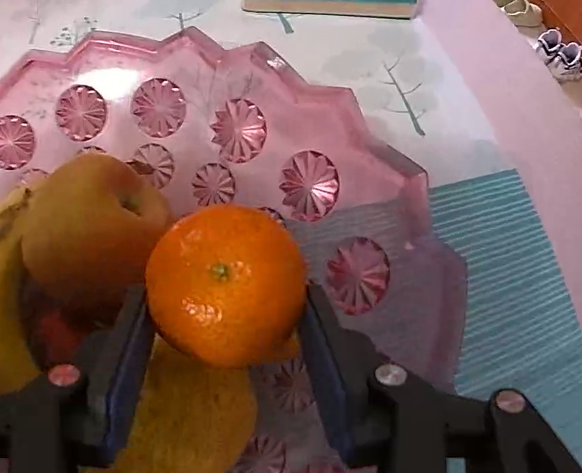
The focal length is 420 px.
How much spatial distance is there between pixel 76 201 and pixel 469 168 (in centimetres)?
21.3

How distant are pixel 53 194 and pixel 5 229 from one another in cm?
4.6

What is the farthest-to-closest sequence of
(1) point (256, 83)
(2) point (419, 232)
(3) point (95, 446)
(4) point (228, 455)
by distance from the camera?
(1) point (256, 83) → (2) point (419, 232) → (4) point (228, 455) → (3) point (95, 446)

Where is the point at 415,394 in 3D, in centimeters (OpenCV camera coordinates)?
(2.6, 3.2, 7.8)

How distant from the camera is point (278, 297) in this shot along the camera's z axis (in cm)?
10.3

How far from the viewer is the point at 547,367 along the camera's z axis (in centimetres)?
18.6

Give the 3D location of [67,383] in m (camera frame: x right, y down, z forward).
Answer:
(-0.044, 0.031, 0.072)

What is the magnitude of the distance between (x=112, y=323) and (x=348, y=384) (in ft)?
0.36

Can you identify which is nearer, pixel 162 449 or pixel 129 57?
pixel 162 449

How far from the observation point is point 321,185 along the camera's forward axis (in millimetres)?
172

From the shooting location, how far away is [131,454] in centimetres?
10.8

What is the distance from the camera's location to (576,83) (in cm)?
131.6

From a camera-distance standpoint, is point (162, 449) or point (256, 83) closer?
point (162, 449)

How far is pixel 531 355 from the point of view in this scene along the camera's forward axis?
0.19 metres

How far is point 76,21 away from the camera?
28.8 cm

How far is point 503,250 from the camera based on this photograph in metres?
0.21

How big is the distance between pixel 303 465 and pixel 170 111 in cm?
16.8
